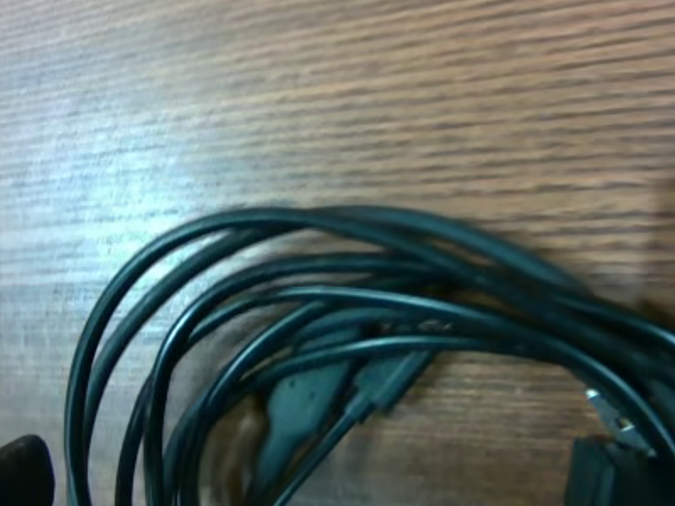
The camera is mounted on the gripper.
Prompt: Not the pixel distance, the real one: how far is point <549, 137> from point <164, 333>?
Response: Estimated: 9 cm.

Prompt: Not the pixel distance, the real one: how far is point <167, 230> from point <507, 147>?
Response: Estimated: 8 cm.

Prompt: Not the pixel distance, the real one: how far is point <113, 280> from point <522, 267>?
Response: Estimated: 9 cm.

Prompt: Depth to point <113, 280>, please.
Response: Estimated at 12 cm.

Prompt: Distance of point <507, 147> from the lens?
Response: The depth is 11 cm.

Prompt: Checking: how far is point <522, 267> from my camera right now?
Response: It's 10 cm away.

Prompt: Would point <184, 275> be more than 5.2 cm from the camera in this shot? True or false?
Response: true

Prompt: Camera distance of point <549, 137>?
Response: Looks like 11 cm.

